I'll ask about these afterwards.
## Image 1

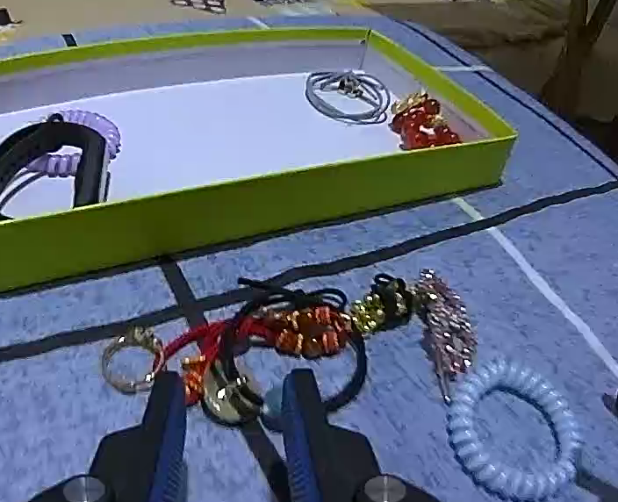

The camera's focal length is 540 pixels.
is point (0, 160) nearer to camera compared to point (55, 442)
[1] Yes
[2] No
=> 2
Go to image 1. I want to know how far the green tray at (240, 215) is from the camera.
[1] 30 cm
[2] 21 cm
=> 2
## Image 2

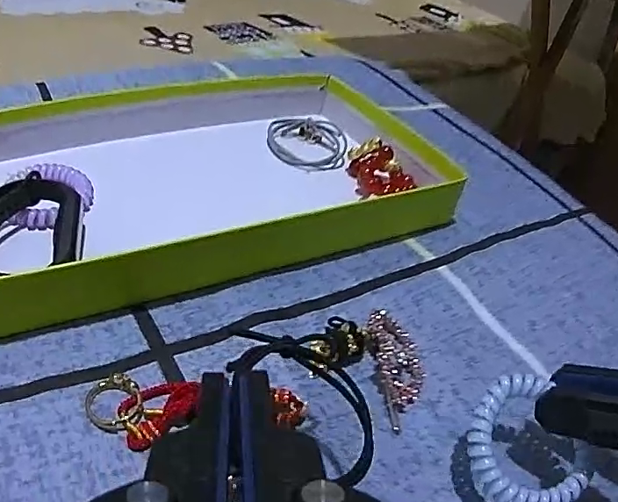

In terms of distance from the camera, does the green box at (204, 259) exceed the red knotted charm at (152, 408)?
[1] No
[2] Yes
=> 2
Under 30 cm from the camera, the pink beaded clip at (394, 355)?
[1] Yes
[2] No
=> 1
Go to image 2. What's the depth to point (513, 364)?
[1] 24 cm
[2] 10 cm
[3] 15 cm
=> 1
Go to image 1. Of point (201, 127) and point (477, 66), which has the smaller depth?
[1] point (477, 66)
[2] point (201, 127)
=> 2
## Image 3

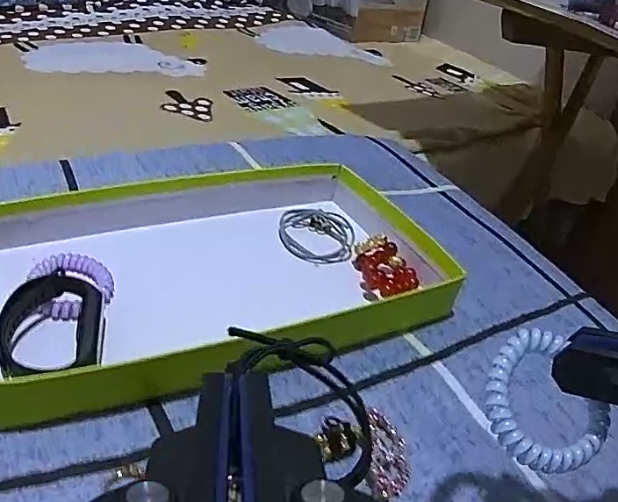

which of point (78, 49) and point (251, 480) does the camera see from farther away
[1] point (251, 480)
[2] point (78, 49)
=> 2
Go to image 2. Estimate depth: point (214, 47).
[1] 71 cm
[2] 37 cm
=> 1
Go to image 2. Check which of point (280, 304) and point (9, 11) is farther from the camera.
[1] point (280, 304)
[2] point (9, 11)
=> 2
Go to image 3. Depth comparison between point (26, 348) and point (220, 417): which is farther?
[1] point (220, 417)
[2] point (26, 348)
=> 2
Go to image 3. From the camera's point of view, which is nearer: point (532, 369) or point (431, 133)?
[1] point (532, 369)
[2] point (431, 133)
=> 1
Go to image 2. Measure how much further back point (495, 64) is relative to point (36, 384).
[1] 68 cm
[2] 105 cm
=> 1
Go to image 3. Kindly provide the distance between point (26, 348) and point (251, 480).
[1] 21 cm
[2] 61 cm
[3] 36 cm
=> 1
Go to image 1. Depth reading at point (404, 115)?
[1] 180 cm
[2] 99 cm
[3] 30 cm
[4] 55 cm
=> 3
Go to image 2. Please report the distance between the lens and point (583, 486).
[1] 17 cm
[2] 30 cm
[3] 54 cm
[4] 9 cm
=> 1
